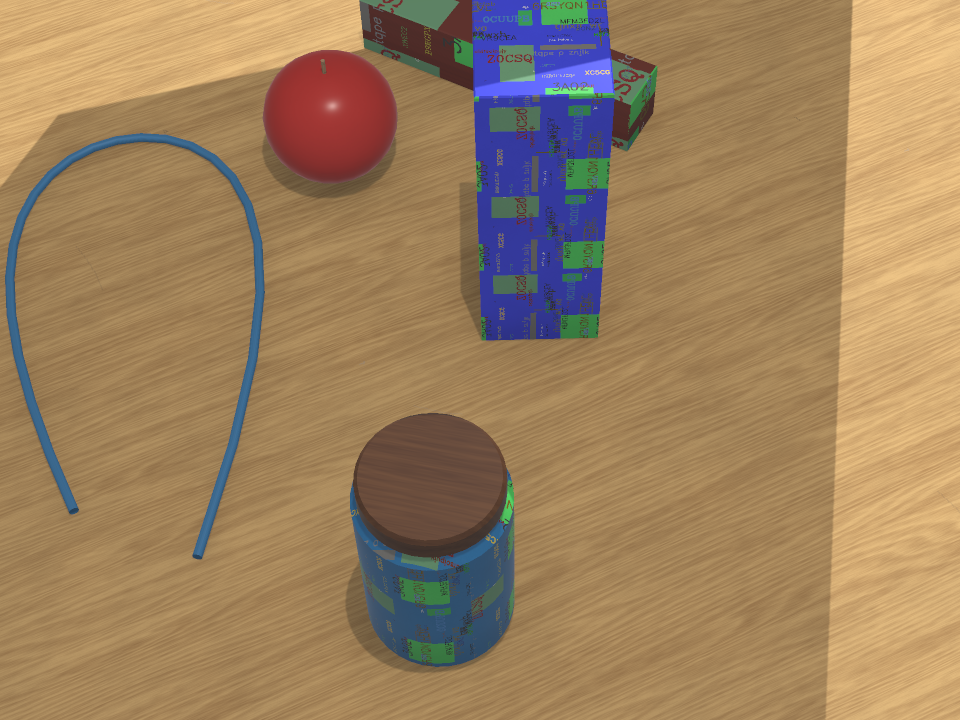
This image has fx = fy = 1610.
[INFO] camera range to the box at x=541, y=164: 83.1 cm.
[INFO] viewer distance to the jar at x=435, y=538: 73.3 cm.
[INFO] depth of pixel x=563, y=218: 86.7 cm.
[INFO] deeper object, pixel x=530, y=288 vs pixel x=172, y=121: Pixel x=172, y=121.
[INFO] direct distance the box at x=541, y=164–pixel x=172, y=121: 33.8 cm.
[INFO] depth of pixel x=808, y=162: 103.5 cm.
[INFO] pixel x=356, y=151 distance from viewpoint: 98.5 cm.
